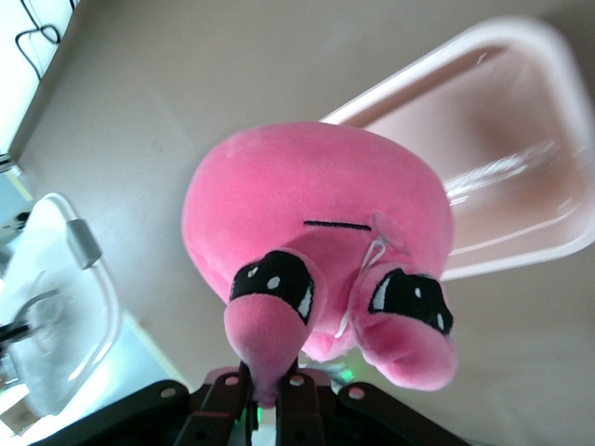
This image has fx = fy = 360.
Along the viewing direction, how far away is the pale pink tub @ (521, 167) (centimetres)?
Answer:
The distance from the camera to the pale pink tub @ (521, 167) is 46.1 centimetres.
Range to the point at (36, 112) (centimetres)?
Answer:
The point at (36, 112) appears at a camera distance of 95.0 centimetres.
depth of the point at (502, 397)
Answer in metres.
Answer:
From where the picture was taken, the point at (502, 397) is about 0.678 metres away.
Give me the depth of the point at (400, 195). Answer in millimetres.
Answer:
The distance between the lens and the point at (400, 195) is 180 millimetres.
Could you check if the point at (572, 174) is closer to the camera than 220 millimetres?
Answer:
No
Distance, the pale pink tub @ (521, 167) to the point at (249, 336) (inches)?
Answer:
The distance from the pale pink tub @ (521, 167) to the point at (249, 336) is 18.3 inches.
